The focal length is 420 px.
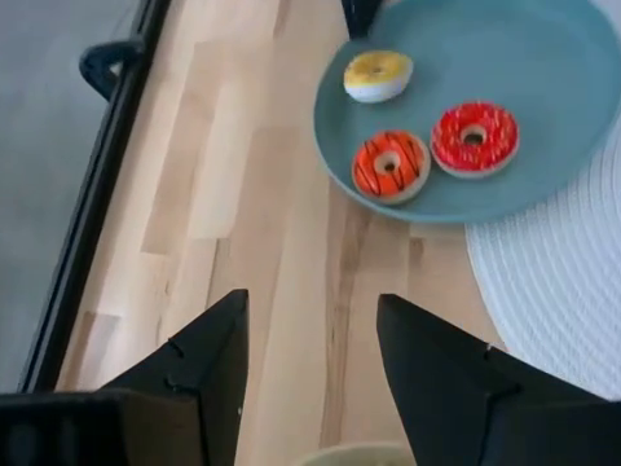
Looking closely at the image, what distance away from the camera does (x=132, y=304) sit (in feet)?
1.080

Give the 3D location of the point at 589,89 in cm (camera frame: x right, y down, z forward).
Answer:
(16.7, -8.6, 26.3)

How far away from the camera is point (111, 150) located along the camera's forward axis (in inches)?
14.96

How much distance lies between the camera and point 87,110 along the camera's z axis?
183.3 cm

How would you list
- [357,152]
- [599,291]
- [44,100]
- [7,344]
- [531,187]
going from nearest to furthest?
1. [599,291]
2. [531,187]
3. [357,152]
4. [7,344]
5. [44,100]

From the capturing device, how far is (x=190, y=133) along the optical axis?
373 millimetres

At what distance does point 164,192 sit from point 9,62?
8.432ft

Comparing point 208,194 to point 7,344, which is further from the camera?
point 7,344

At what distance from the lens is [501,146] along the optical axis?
0.846 feet

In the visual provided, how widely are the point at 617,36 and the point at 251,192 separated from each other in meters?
0.252

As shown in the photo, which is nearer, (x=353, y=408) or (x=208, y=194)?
(x=353, y=408)

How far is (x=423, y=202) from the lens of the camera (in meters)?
0.273

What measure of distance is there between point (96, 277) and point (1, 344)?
159.9 centimetres

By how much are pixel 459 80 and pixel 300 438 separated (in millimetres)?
258

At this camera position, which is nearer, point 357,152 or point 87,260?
point 357,152

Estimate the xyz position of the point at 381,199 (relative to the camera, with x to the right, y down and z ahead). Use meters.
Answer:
(0.045, -0.021, 0.276)

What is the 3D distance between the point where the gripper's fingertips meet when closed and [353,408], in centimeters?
16.3

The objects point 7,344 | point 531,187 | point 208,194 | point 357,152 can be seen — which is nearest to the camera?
point 531,187

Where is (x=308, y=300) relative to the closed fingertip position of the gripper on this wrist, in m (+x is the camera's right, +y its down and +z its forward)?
(-0.004, 0.025, 0.171)

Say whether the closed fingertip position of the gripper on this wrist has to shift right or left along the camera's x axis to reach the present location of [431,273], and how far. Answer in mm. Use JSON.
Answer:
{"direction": "right", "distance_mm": 71}

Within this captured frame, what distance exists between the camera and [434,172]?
0.278 metres

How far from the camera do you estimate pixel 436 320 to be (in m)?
0.090

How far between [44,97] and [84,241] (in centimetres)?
208.8

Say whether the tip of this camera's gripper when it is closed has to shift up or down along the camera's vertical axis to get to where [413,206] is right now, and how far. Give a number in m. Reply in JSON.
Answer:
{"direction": "up", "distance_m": 0.037}

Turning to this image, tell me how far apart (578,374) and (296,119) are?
0.249 metres

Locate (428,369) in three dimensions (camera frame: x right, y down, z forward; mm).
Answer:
(22, 26, 80)

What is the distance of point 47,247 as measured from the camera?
5.338 feet
